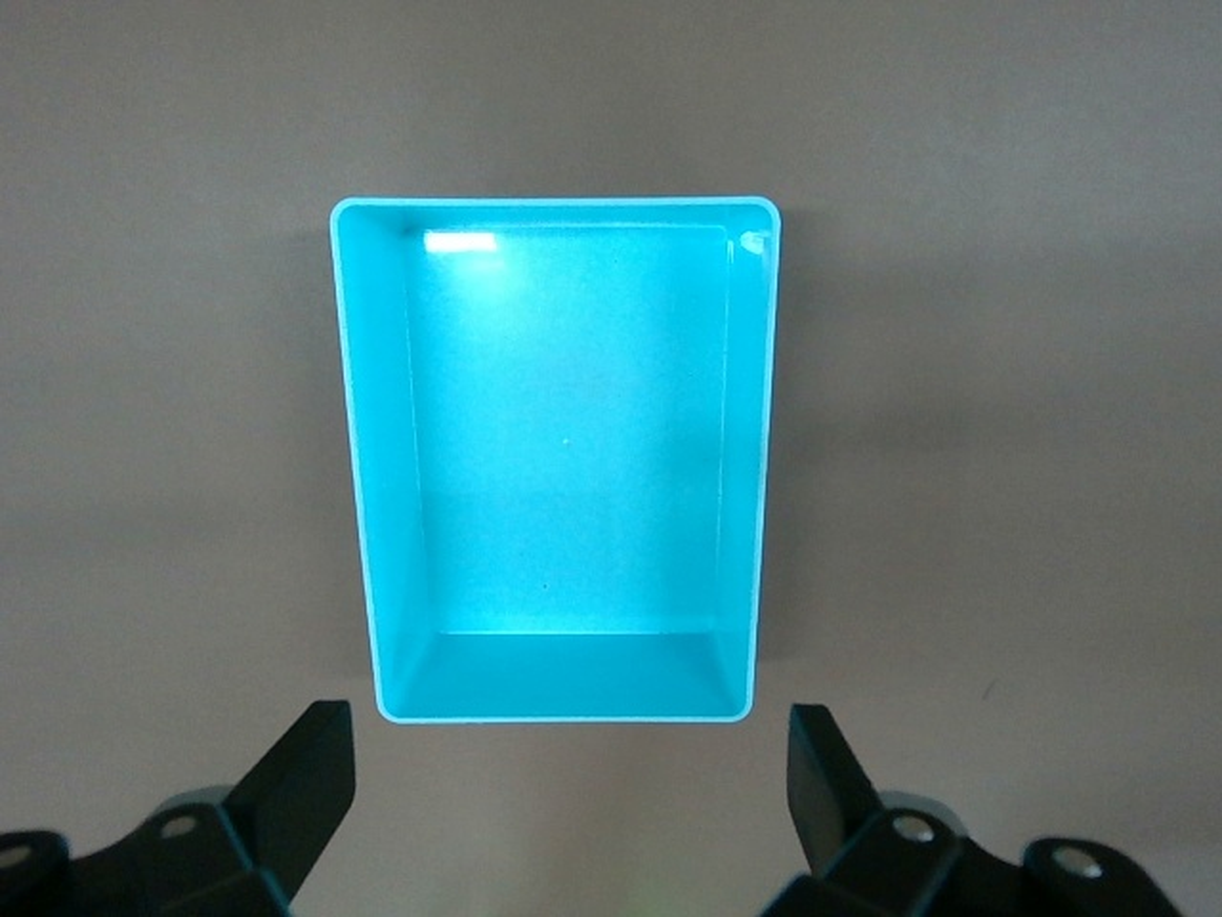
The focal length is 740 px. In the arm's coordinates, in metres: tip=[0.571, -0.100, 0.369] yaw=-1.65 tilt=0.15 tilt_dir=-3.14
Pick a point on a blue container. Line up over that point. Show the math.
Blue container: pixel (558, 362)
Spot straight below the gripper: (595, 430)
Error right in the image ≈ -0.024 m
Error up in the image ≈ 0.049 m
Image right, in the arm's axes = (cos(yaw), sin(yaw)) = (cos(-1.65), sin(-1.65)) = (-0.079, -0.997)
Image up, in the arm's axes = (-sin(yaw), cos(yaw)) = (0.997, -0.079)
Move = error right × image right + error up × image up = -0.024 × (-0.079, -0.997) + 0.049 × (0.997, -0.079) = (0.051, 0.020) m
Target = tip + move = (0.571, -0.100) + (0.051, 0.020) = (0.622, -0.080) m
Distance to move = √(0.051² + 0.020²) = 0.055 m
Lined up before the move (within 0.02 m)? 0.055 ≥ 0.02, so no
